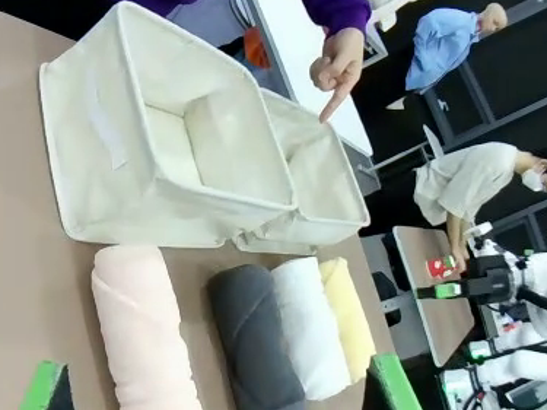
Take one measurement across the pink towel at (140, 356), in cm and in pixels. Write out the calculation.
Physical span ≈ 7.6 cm
Edge pixels: (108, 364), (185, 346)
Span in pixels = sqrt((185 - 108)^2 + (364 - 346)^2) = 79 px
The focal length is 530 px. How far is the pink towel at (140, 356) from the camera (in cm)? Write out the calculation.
Distance from the camera = focal length * physical span / span in pixels = 530 * 7.6 / 79 = 51.0 cm
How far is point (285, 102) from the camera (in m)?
0.852
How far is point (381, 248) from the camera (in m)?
2.686
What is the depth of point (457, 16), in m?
2.729
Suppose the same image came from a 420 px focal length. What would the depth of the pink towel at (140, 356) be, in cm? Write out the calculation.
Distance from the camera = focal length * physical span / span in pixels = 420 * 7.6 / 79 = 40.4 cm
